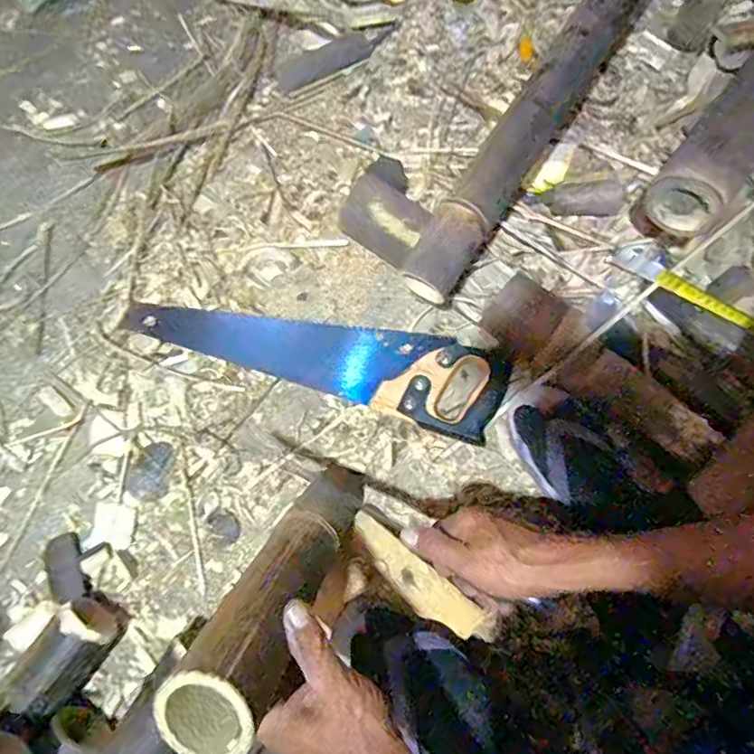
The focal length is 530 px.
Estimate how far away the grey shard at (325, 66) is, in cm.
74.4
